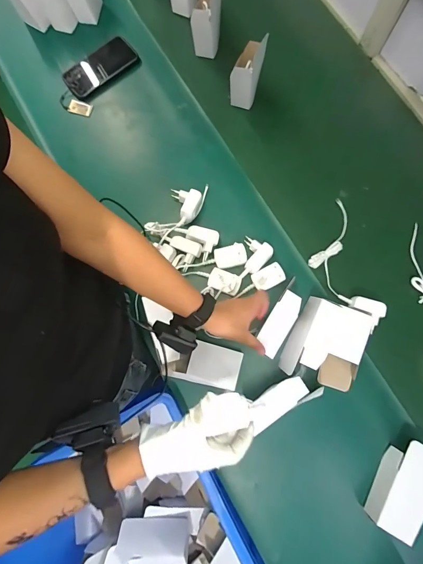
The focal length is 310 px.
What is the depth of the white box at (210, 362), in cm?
55.7
